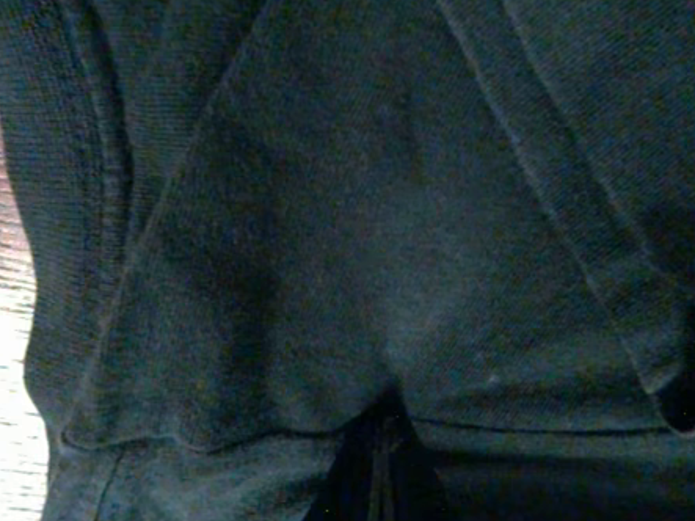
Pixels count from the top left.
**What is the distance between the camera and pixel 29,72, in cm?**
7.9 cm.

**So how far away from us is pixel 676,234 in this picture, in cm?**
8.1 cm.

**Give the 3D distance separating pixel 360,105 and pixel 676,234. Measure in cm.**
5.7 cm.

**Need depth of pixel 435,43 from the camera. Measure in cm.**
7.5 cm.

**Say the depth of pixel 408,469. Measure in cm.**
7.0 cm.

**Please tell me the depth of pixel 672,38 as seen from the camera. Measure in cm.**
7.1 cm.

